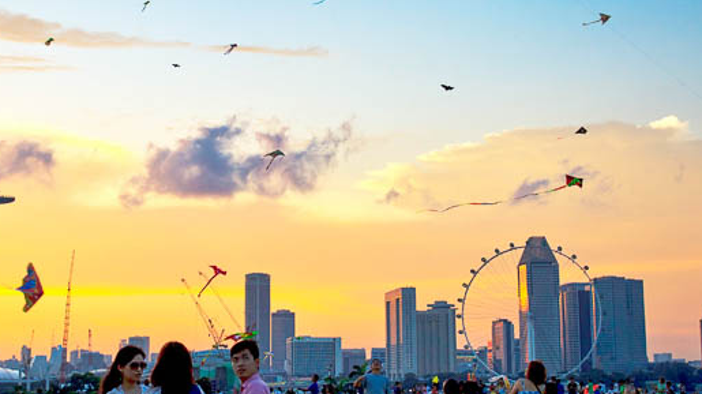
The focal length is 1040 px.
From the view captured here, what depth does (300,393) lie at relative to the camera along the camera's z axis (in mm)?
61433

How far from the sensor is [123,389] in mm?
8881

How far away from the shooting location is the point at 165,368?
7.39 m

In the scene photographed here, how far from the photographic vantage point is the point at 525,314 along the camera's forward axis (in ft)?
257

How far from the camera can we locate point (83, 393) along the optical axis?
65443 millimetres

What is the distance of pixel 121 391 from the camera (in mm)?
8640

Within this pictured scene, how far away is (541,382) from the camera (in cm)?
1509
